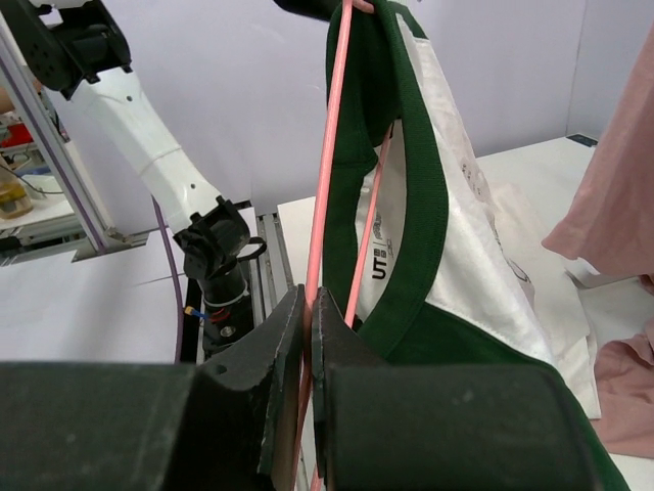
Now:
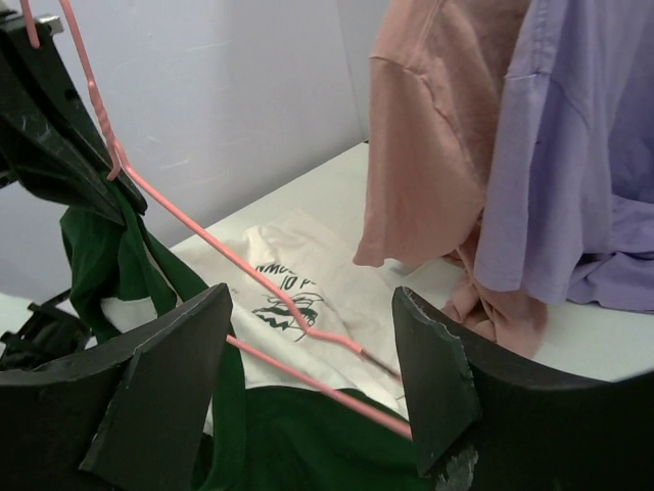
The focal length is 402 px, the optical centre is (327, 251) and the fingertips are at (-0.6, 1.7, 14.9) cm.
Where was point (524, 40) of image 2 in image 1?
out of view
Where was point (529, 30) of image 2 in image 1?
out of view
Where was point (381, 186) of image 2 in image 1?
[615, 161]
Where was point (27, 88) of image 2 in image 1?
out of view
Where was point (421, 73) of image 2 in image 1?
out of view
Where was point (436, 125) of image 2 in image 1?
out of view
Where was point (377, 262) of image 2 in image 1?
[571, 253]
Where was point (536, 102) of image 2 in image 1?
out of view
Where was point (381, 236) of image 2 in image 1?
[588, 224]
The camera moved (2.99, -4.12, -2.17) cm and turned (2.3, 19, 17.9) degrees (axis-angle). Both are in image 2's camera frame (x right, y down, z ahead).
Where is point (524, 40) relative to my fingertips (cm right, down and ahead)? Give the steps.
In image 1: out of view, so can't triangulate
Estimated depth ≈ 28.3 cm
Right of the camera ≈ 14.1 cm
Down from the camera ≈ -15.1 cm
From the fingertips = (right, down, depth) - fingertips = (14.1, -15.1, 28.3) - (-0.6, 1.7, 14.9) = (14.7, -16.8, 13.4) cm
Between the fingers? no
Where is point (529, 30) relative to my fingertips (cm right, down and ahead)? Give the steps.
In image 1: out of view, so can't triangulate
Estimated depth ≈ 27.9 cm
Right of the camera ≈ 14.3 cm
Down from the camera ≈ -15.6 cm
From the fingertips = (right, down, depth) - fingertips = (14.3, -15.6, 27.9) - (-0.6, 1.7, 14.9) = (14.9, -17.3, 13.0) cm
Between the fingers? no
